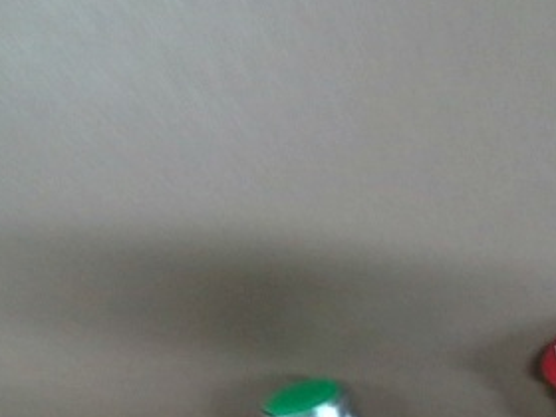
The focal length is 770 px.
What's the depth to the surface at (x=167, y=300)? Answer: ~24.7 centimeters
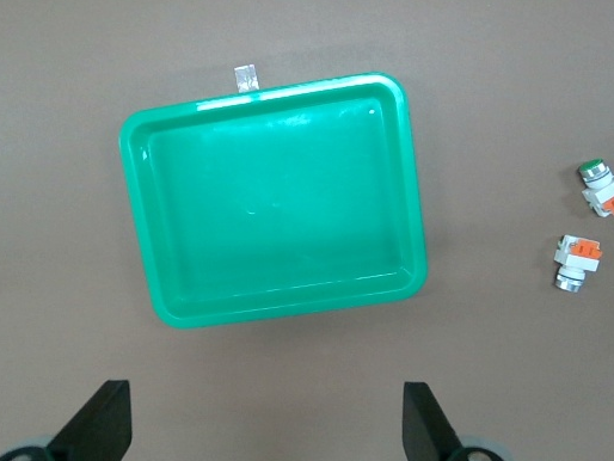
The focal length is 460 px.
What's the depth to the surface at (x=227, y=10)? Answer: ~52.0 centimeters
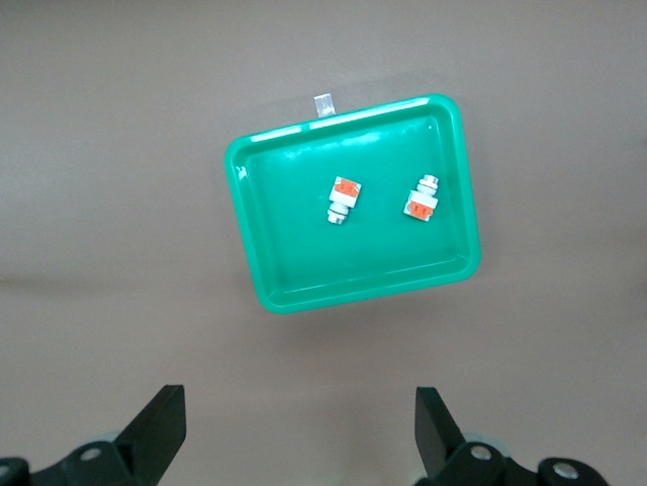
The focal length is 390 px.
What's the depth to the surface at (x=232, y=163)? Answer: ~54.4 centimeters
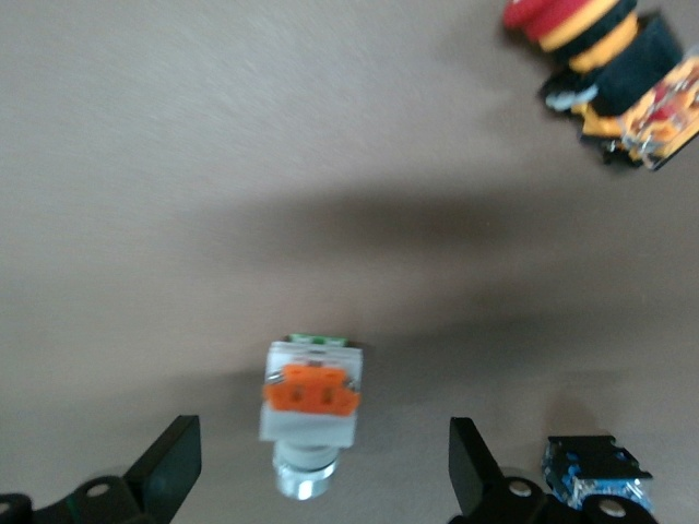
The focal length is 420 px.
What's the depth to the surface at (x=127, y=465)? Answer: ~20.4 centimeters
